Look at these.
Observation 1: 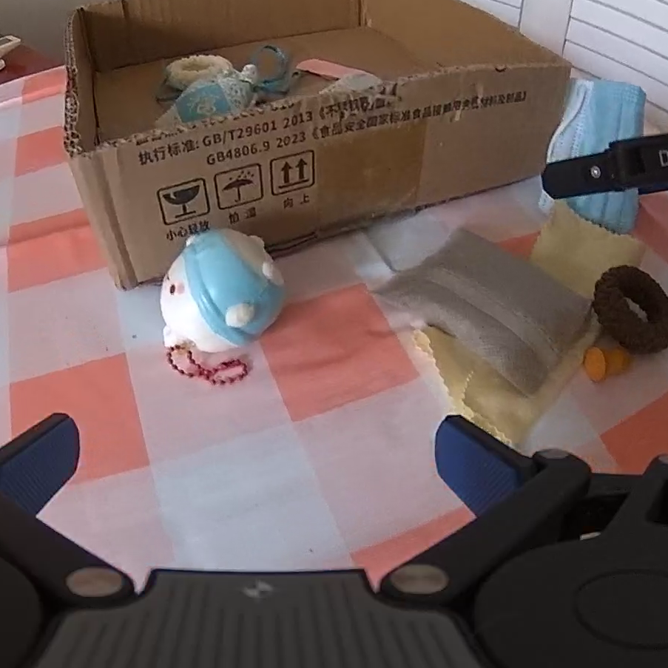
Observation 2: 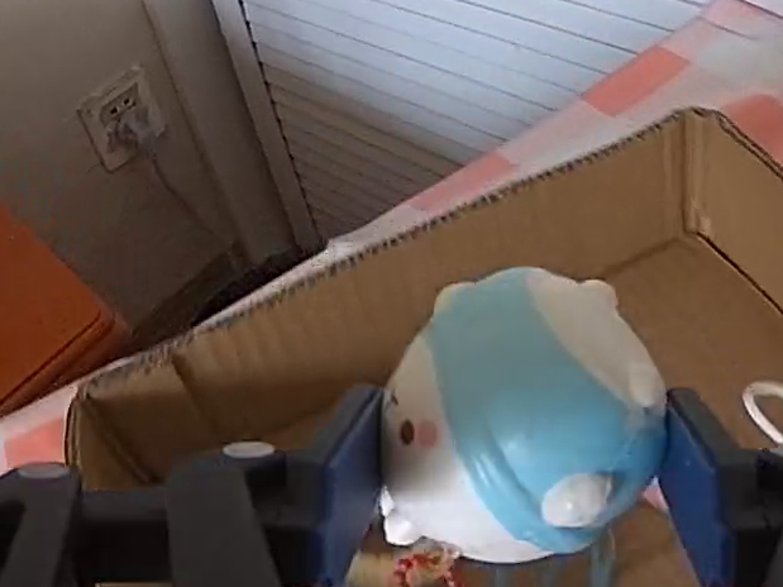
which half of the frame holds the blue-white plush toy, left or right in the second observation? right
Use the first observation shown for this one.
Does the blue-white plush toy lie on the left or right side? left
